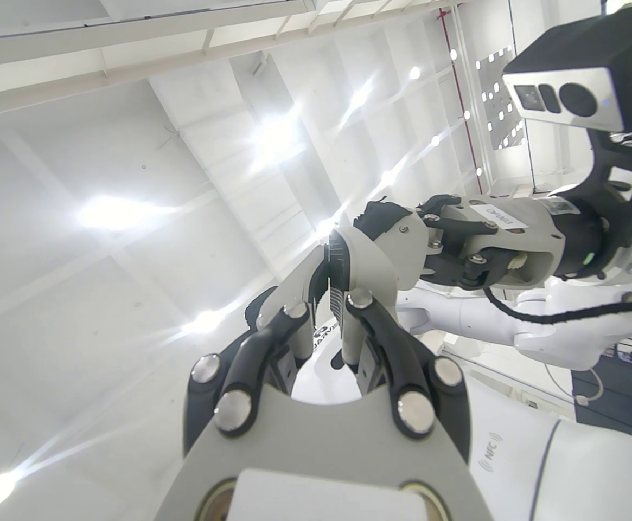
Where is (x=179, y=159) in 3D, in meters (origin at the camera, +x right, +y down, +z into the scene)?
(-2.289, -1.724, 4.049)

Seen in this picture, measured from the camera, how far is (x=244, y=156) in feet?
14.551

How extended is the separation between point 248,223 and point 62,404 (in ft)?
11.084

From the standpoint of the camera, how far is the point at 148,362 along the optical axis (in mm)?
3925

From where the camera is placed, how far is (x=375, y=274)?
3.91 inches

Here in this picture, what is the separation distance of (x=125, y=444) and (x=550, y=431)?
493.5cm

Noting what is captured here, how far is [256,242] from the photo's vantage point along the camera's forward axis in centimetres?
479.4

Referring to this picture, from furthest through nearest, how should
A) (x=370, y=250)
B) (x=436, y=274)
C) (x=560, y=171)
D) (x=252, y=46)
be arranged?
(x=560, y=171)
(x=252, y=46)
(x=436, y=274)
(x=370, y=250)

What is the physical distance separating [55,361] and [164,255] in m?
1.734

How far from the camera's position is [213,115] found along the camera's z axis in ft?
13.386

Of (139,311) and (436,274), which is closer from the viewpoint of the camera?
(436,274)

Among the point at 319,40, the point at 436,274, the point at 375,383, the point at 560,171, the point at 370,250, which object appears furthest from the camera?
the point at 560,171

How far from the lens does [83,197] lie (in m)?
3.564

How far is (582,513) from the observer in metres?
0.210

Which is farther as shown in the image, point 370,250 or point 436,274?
point 436,274

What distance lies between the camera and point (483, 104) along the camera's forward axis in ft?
18.998

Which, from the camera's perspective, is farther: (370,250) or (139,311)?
(139,311)

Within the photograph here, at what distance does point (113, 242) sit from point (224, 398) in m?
4.770

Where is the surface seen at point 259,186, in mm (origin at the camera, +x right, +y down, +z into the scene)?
(-1090, -1461, 4646)

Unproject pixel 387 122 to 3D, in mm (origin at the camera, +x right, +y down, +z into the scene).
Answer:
(1687, -3243, 5272)

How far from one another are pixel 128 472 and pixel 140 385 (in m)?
1.020

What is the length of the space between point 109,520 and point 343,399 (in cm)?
494.9

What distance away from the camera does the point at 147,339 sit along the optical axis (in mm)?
3951
